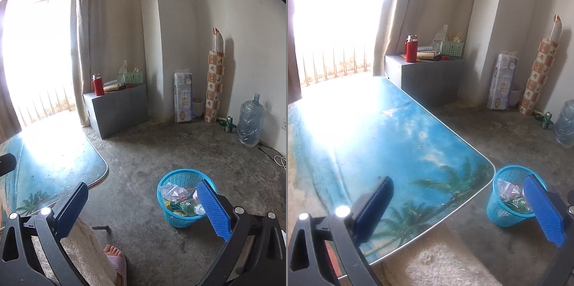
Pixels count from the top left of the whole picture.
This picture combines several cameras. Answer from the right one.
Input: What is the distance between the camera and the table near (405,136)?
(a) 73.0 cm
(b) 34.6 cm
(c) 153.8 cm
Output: b
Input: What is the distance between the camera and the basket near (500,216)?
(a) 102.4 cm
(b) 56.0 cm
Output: b
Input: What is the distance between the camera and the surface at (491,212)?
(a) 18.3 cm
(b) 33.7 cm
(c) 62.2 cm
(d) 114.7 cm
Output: c
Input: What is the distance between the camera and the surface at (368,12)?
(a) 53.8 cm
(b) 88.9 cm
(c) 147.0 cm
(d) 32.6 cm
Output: c
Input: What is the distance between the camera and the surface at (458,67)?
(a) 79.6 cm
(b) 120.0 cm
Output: b
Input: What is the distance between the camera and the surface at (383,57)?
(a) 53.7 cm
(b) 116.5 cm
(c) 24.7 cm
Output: b
